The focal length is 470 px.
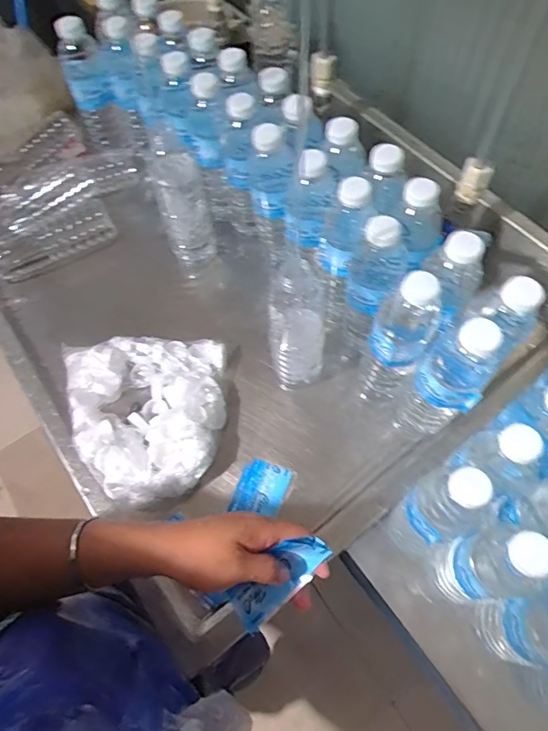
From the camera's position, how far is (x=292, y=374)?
58.4 centimetres

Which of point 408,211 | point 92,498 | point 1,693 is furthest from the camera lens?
point 92,498

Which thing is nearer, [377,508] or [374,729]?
[377,508]

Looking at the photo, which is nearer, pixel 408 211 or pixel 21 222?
pixel 408 211

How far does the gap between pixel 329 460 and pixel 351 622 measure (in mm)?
833

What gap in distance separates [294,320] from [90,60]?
1.815 feet

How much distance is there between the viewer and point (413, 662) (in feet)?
3.74

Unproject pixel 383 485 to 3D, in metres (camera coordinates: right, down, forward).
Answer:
(0.126, 0.138, 0.547)

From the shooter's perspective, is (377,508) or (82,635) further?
(377,508)

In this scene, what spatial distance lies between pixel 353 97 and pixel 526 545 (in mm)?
628

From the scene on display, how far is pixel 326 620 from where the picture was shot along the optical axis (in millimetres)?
1217

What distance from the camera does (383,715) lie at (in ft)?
3.68

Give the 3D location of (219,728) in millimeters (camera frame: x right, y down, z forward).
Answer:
(-34, 224, 294)

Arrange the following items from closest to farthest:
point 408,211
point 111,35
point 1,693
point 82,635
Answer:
1. point 1,693
2. point 82,635
3. point 408,211
4. point 111,35

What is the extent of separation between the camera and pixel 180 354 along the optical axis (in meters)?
0.61

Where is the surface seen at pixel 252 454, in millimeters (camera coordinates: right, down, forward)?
(-27, 108, 576)

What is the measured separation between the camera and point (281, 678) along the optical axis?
3.920 ft

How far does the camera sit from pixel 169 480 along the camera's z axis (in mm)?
524

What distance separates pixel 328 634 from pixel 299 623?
7.9 centimetres

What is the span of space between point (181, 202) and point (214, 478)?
0.36 meters

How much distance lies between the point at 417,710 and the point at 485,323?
3.648 feet

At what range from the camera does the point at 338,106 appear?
25.79 inches

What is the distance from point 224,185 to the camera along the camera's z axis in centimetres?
65.0
